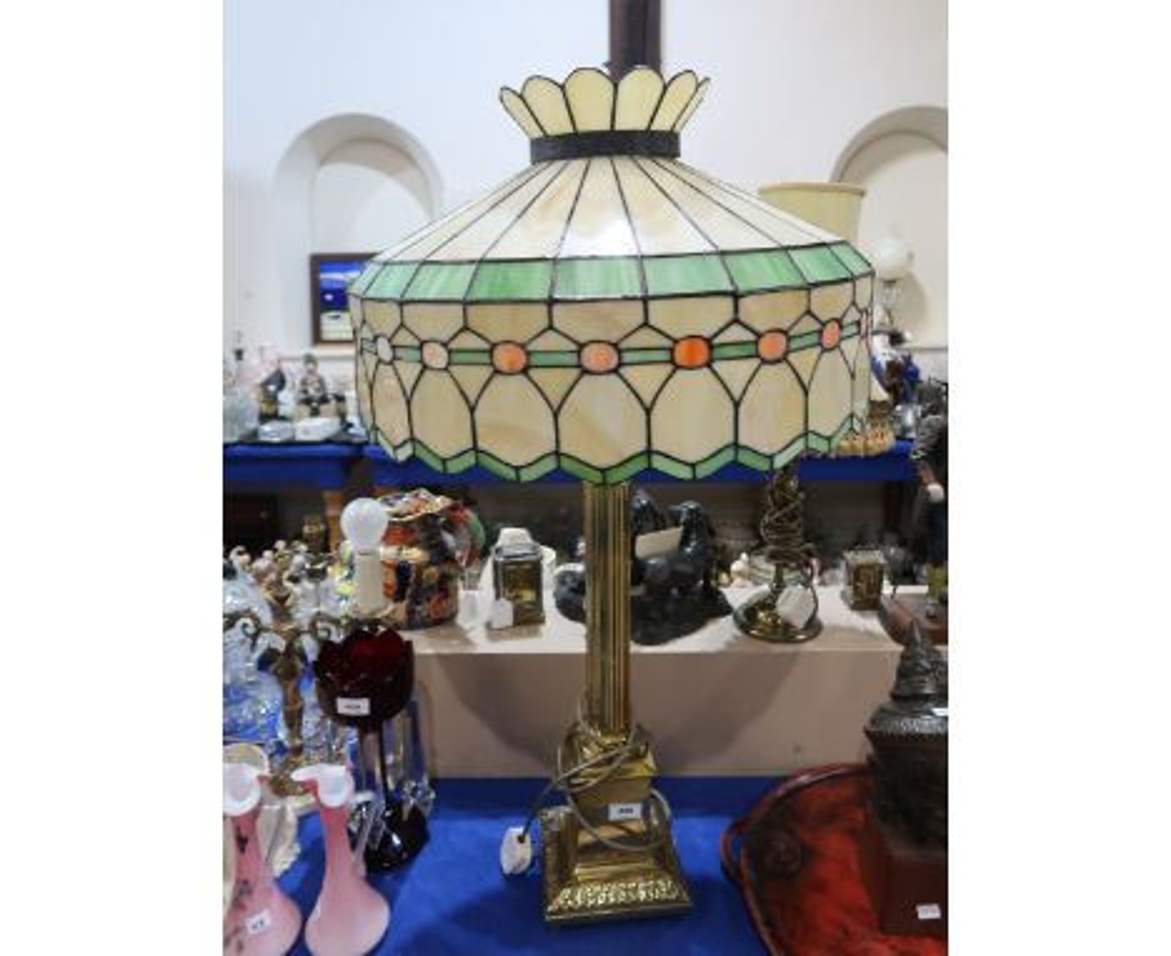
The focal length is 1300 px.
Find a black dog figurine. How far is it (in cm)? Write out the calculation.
Location: (661, 576)
Opposite edges: (581, 621), (714, 539)
Span in the image = sqrt((714 - 581)**2 + (621 - 539)**2) = 156 px
True span ~ 21.3 cm
Distance = focal length * true span / span in the image = 1300 * 21.3 / 156 = 177.5 cm
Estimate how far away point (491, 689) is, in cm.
171.8
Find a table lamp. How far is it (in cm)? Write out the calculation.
Location: (614, 391)
Opposite edges: (606, 917), (614, 68)
Span in the image = sqrt((614 - 606)**2 + (917 - 68)**2) = 849 px
True span ~ 71.6 cm
Distance = focal length * true span / span in the image = 1300 * 71.6 / 849 = 109.6 cm
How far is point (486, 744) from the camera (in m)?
1.752
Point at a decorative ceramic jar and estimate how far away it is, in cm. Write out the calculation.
Location: (426, 556)
Opposite edges: (414, 629), (434, 496)
Span in the image = sqrt((434 - 414)**2 + (629 - 496)**2) = 134 px
True span ~ 18.2 cm
Distance = focal length * true span / span in the image = 1300 * 18.2 / 134 = 176.6 cm
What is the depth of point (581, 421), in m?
1.065
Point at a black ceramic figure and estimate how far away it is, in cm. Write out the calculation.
Location: (914, 747)
Opposite edges: (912, 839), (917, 626)
Span in the image = sqrt((917 - 912)**2 + (839 - 626)**2) = 213 px
True span ~ 23.8 cm
Distance = focal length * true span / span in the image = 1300 * 23.8 / 213 = 145.3 cm
